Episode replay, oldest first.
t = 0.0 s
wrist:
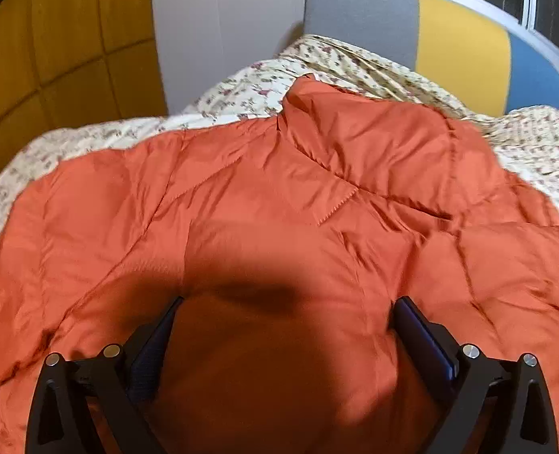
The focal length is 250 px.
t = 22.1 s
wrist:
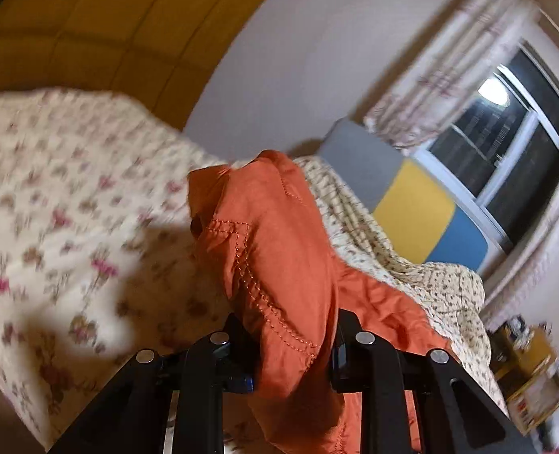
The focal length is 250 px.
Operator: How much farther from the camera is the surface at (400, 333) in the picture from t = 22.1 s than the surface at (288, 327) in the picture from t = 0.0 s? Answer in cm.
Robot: 16.9 cm
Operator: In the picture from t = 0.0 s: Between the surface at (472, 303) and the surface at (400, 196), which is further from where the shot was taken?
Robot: the surface at (400, 196)
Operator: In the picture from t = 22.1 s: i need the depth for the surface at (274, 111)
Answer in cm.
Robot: about 140.7 cm
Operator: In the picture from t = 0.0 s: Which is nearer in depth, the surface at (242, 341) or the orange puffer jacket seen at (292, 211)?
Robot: the surface at (242, 341)
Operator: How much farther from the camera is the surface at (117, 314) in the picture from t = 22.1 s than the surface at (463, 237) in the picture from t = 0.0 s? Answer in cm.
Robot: 5.4 cm
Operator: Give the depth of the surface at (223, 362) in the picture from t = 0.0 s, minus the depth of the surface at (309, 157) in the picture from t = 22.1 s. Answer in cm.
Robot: -102.2 cm
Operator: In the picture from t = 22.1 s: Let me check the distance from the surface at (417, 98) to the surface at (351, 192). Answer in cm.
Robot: about 63.8 cm
